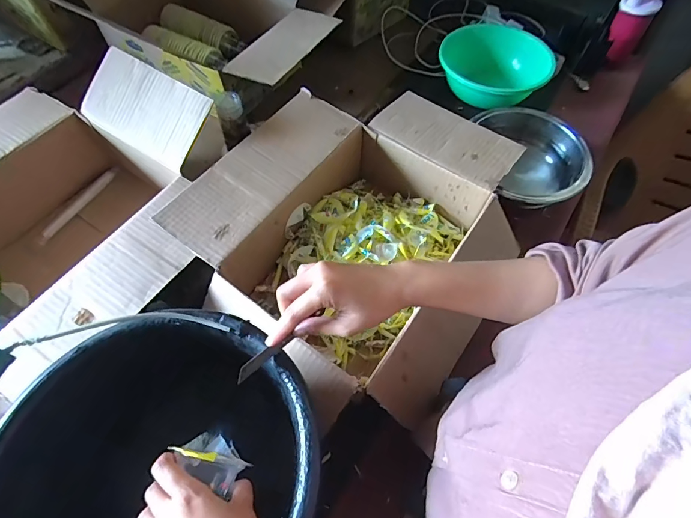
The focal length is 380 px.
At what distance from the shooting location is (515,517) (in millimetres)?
216

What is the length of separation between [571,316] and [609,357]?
39 mm

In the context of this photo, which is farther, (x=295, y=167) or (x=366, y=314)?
(x=295, y=167)

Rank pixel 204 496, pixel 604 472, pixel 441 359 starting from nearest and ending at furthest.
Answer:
pixel 604 472
pixel 204 496
pixel 441 359

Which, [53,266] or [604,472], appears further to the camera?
[53,266]

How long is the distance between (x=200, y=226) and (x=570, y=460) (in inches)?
18.52

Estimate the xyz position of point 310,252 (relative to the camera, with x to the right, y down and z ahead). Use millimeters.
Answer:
(-52, -10, 575)

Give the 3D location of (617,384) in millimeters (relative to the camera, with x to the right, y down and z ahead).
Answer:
(146, 67, 206)

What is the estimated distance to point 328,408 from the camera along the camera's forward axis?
45.8cm

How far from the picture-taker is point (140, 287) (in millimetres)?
479

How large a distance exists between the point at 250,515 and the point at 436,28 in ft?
3.601

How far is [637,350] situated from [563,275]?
147 mm

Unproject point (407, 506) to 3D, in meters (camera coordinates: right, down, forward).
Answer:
(0.080, 0.318, 0.494)

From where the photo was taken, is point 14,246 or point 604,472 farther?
point 14,246

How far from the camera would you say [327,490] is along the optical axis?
1.643 ft

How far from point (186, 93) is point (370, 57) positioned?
50.5 cm

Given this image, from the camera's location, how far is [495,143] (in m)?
0.617

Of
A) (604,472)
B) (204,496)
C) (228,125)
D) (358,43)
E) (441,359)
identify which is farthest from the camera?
(358,43)

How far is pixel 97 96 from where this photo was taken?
621 mm

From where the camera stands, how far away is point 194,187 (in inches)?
21.48

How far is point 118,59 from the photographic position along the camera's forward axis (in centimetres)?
60.9

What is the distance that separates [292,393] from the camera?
34.1 cm

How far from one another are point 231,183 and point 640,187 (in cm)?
123.3
